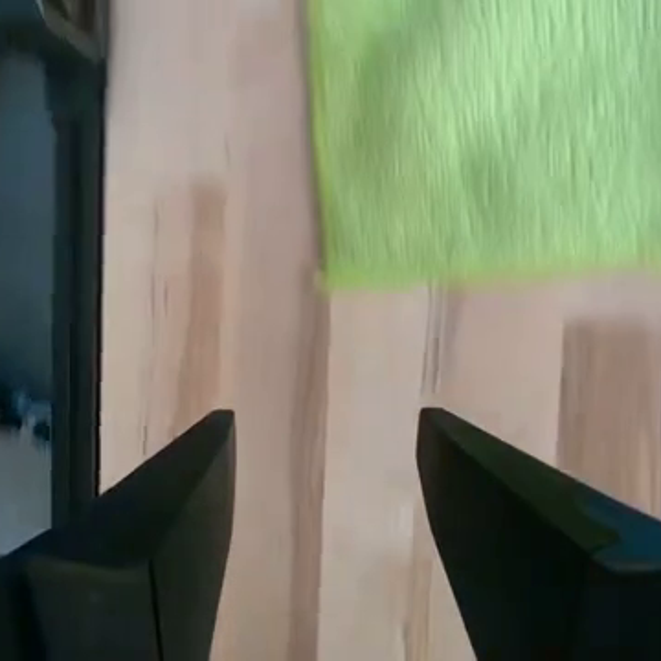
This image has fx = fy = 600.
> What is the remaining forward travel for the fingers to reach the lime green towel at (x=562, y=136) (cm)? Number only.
13.4
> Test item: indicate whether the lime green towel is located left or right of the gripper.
right
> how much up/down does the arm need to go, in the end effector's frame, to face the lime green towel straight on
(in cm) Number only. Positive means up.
4.7
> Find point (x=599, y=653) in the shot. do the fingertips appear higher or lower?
higher
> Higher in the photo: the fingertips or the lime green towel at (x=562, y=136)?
the lime green towel at (x=562, y=136)
